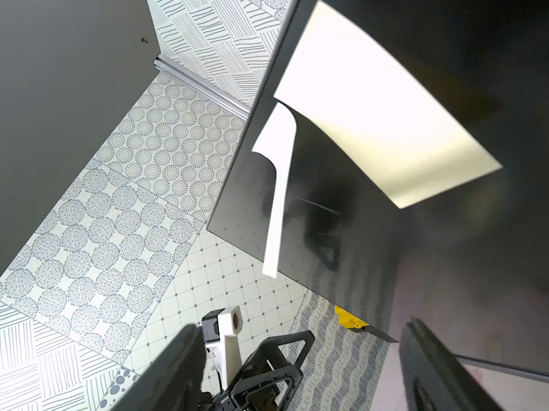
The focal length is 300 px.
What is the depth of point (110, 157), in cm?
83.5
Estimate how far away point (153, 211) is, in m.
0.830
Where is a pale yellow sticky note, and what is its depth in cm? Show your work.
Position in the image: (346, 85)
Edges: (297, 44), (456, 185)
Span in the image = √((456 − 297)² + (185 − 44)²) = 213 px
Physical span ≈ 7.7 cm
Distance = focal length × physical span ÷ span in the image = 300 × 7.7 ÷ 213 = 10.8 cm
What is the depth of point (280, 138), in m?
0.164
